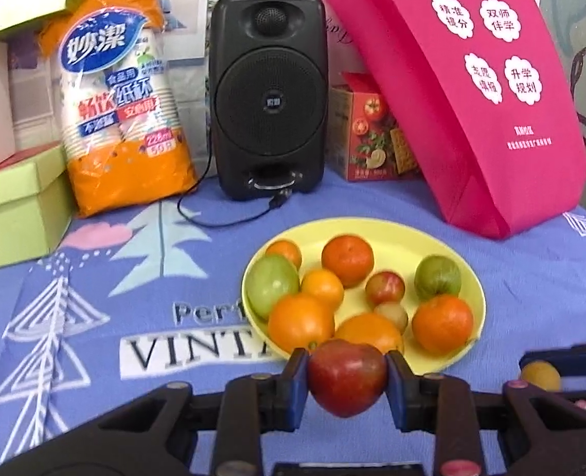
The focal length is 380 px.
The 3D distance between point (561, 6) and point (568, 335) comes to 71.2 centimetres.
The 3D distance between point (142, 69) and point (200, 381) comes to 33.5 centimetres.
The 3D distance between point (498, 457) and point (551, 21) comes to 79.2 centimetres.
Point (498, 457) has a depth from the camera of 16.2 centimetres.
The estimated depth of point (551, 21) from the camera is 54.9 centimetres.
Of point (142, 69) and point (568, 335), nearest the camera position is point (568, 335).
